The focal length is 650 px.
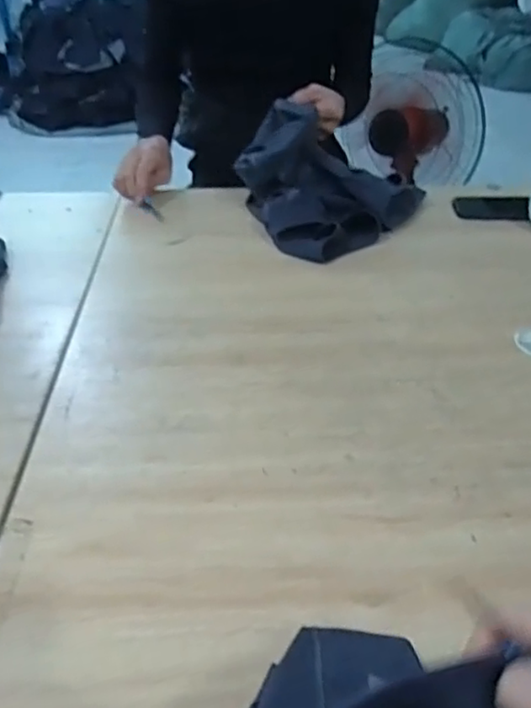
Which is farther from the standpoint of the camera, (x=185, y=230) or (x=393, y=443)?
(x=185, y=230)

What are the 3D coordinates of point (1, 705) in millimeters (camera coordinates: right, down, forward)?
(-188, 250, 478)

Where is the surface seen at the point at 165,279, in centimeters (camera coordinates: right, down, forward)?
(-14.5, -10.7, 94.5)

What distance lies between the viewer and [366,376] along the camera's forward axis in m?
0.76

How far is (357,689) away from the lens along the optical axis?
45.8 centimetres

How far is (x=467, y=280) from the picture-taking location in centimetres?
90.0

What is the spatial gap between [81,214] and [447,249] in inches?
23.70

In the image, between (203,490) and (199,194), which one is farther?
(199,194)

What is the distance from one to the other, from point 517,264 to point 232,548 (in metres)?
0.63

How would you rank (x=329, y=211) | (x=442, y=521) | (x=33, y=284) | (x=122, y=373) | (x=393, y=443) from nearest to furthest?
(x=442, y=521) < (x=393, y=443) < (x=122, y=373) < (x=33, y=284) < (x=329, y=211)

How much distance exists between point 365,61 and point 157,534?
107.4cm

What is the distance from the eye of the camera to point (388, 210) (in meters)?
1.03

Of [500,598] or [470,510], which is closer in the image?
[500,598]

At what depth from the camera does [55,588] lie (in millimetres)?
552

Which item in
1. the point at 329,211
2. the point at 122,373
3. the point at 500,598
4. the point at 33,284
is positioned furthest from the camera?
the point at 329,211

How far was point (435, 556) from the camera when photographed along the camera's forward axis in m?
0.57

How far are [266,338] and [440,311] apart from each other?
0.23 m

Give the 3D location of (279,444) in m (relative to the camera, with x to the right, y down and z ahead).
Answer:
(0.015, 0.095, 0.686)

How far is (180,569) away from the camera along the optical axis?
1.884 feet

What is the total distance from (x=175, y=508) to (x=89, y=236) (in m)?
0.57

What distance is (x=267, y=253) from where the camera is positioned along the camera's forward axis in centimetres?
99.5

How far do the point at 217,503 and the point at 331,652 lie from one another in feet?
0.62

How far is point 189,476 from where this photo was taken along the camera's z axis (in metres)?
0.65
